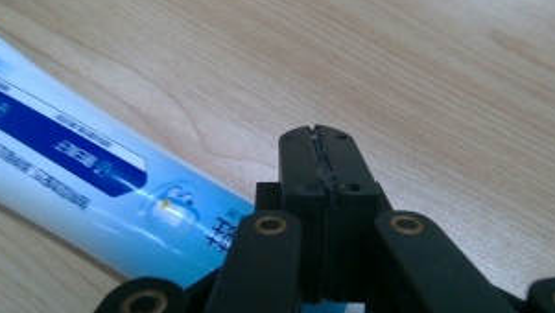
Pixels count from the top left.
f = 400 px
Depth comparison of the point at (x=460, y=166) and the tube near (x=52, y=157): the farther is the point at (x=460, y=166).
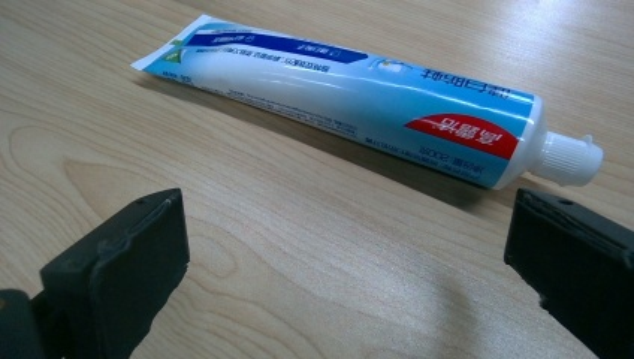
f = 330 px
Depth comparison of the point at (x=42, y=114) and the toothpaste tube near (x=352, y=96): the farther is the point at (x=42, y=114).
